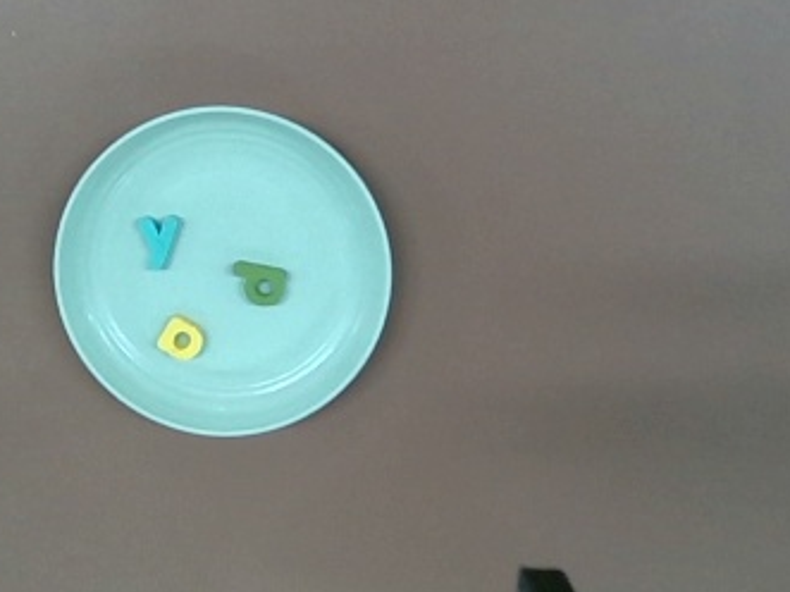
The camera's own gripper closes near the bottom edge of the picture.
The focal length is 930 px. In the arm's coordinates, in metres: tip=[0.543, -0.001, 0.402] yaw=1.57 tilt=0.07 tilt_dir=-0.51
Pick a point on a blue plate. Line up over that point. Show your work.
Blue plate: pixel (182, 313)
Where the gripper would land: (310, 236)
Error right in the image ≈ -0.080 m
Error up in the image ≈ -0.048 m
Image right, in the arm's axes = (cos(yaw), sin(yaw)) = (cos(1.57), sin(1.57)) = (0.001, 1.000)
Image up, in the arm's axes = (-sin(yaw), cos(yaw)) = (-1.000, 0.001)
Move = error right × image right + error up × image up = -0.080 × (0.001, 1.000) + (-0.048) × (-1.000, 0.001) = (0.048, -0.080) m
New position = tip + move = (0.543, -0.001) + (0.048, -0.080) = (0.591, -0.081) m
Distance to move = √(0.048² + (-0.080)²) = 0.093 m
Lined up to begin with (within 0.02 m)? 0.093 ≥ 0.02, so no
